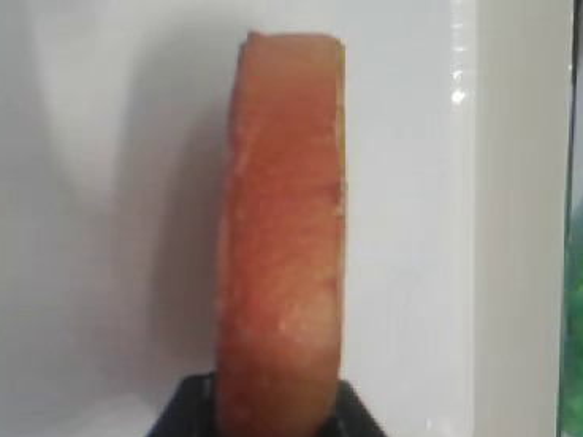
Q: Which has more distance from the camera: the point at <15, 106> or the point at <450, 262>?
A: point at <450, 262>
Q: If I'm looking through this camera, how far away is the point at <247, 91> in m? Round it. Digits only.
A: 0.10
Q: Which is nearer to us in this shot, the point at <404, 395> or the point at <15, 347>?
A: point at <15, 347>
Q: In this photo, does the point at <29, 16> lie less than 0.09 m from the point the shot was taken from? Reply YES or NO.
A: NO.
Q: Quick one: depth of the point at <284, 173> in m? Round it. Digits only.
A: 0.10
